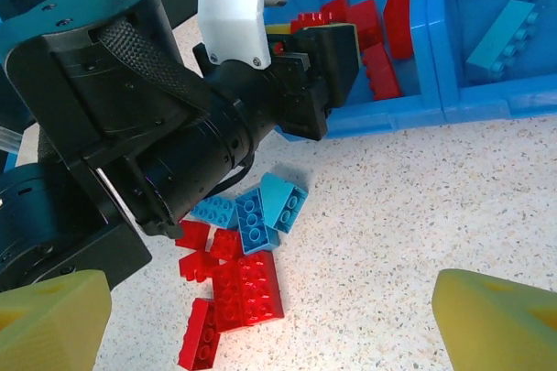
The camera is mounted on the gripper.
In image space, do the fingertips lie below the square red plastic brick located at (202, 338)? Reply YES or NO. NO
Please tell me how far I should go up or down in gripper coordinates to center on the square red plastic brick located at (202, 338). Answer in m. down 0.244m
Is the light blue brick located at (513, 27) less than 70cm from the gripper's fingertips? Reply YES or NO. YES
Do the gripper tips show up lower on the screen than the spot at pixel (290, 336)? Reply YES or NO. NO
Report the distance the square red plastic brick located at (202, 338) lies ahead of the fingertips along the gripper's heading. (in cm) ~16.6cm
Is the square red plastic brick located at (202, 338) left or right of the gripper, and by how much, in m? left 0.064m
